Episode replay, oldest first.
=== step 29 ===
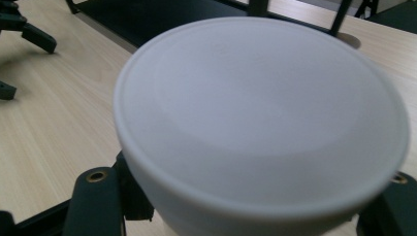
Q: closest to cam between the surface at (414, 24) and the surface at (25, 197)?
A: The surface at (25, 197)
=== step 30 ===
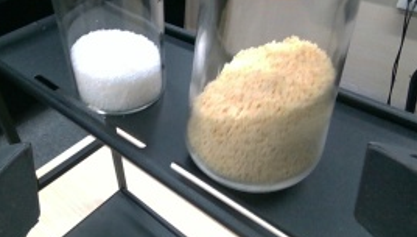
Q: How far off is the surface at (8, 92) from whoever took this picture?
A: 52.1 inches
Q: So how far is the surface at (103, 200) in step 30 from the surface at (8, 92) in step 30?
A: 42.8 inches
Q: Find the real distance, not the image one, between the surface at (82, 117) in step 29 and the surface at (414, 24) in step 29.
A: 41.9 inches
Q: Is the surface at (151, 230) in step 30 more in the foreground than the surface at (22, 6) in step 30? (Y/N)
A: Y
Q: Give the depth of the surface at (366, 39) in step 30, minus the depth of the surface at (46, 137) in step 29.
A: 68.6 inches
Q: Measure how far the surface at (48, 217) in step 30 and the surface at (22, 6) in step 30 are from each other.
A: 40.8 inches
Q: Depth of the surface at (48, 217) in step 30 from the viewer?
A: 18.5 inches
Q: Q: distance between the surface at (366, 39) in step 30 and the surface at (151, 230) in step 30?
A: 73.3 inches
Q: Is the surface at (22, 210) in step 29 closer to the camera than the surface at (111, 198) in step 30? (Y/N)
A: Y
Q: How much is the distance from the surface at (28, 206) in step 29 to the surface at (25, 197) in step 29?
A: 0.4 inches
